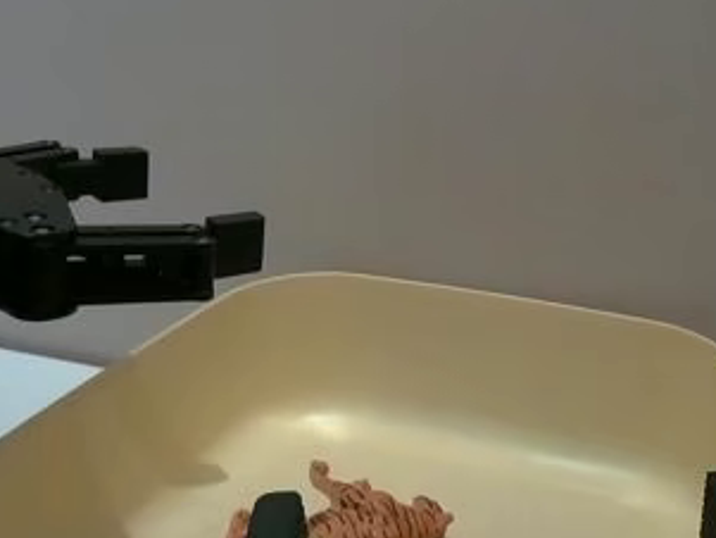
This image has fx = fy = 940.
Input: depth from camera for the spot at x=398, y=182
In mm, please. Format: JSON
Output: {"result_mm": 445}
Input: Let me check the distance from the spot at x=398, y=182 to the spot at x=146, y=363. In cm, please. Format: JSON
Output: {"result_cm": 13.9}
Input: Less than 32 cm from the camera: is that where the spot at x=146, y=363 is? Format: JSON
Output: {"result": false}
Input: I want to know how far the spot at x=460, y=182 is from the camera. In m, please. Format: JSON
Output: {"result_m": 0.432}
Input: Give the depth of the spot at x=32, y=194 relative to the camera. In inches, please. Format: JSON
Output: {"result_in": 11.4}
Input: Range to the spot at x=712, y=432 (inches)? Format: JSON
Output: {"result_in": 15.3}
